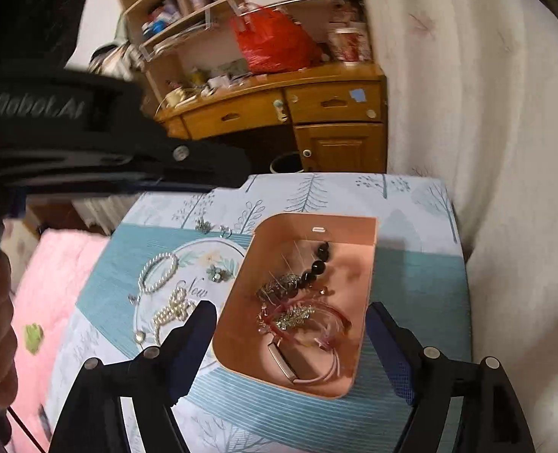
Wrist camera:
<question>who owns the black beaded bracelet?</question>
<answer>i can't tell who owns it from the photo.</answer>
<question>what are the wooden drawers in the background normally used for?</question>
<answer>storing things</answer>
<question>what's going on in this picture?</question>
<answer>a robot gripper is over a table with a teal and white cover, where a pinkish-brown tray holds some bracelets and more jewelry lies beside it, with a wooden cabinet in the background.</answer>
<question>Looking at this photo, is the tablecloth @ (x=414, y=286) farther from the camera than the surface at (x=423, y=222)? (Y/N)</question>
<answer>N.</answer>
